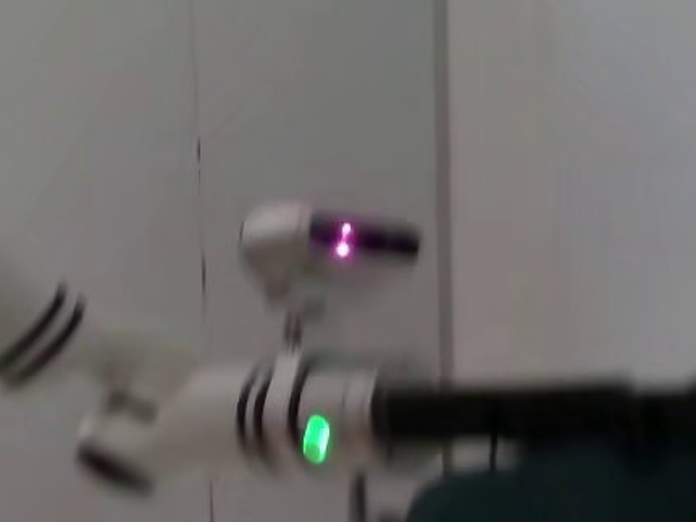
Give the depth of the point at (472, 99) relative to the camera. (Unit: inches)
53 inches
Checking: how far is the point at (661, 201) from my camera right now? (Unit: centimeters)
87 centimeters
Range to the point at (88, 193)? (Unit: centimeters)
145 centimeters
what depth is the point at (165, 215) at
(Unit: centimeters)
147 centimeters
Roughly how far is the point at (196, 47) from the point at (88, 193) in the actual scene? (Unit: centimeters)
26 centimeters
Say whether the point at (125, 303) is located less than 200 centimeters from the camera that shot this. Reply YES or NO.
YES
